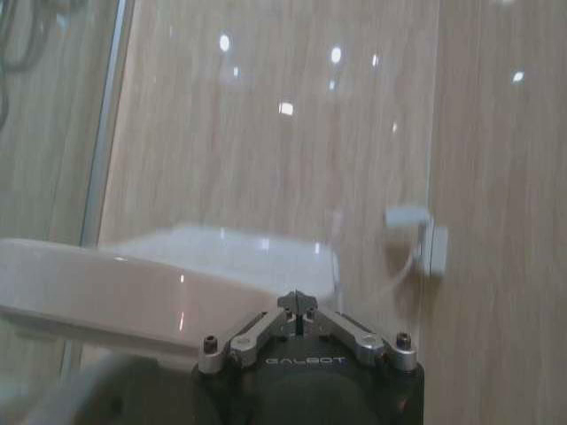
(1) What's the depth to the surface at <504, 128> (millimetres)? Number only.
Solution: 464
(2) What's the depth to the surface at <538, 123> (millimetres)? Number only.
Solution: 383
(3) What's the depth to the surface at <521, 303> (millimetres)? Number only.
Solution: 374
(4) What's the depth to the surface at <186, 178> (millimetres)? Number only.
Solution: 914
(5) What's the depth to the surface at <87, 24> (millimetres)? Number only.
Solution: 962
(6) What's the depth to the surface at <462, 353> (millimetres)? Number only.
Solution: 512
